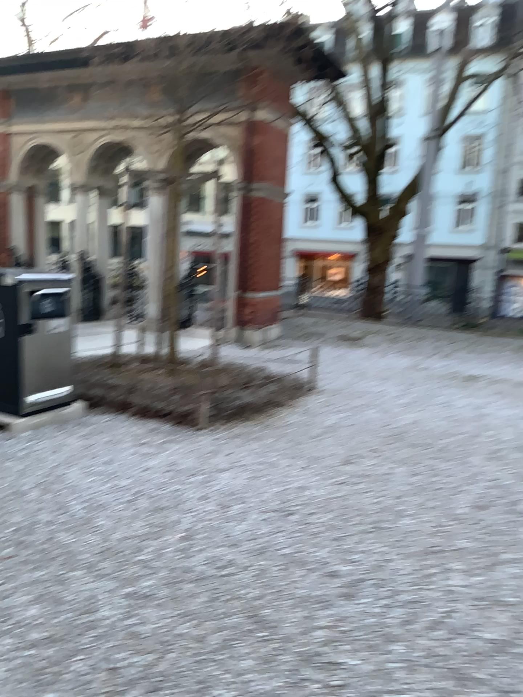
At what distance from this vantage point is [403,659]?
2299 mm

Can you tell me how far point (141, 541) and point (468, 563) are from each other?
177 cm

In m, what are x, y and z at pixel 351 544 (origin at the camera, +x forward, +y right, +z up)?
(3.24, 0.51, -1.14)

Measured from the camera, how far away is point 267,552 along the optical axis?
310 centimetres

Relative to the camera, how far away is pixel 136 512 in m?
3.51

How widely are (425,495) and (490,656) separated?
1.68m

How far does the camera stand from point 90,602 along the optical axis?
2.58m

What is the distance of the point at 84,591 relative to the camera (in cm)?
266

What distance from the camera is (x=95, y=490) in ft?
12.5

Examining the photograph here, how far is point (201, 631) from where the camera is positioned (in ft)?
7.94

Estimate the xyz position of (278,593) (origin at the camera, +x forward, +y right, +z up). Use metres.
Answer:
(2.71, 0.08, -1.19)

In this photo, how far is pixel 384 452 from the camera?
16.0 ft

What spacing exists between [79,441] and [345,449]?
2.24m

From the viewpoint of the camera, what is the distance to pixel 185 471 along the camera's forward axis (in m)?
4.27

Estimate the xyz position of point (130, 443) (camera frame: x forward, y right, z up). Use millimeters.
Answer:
(4828, -1085, -861)

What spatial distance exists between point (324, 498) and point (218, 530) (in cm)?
87
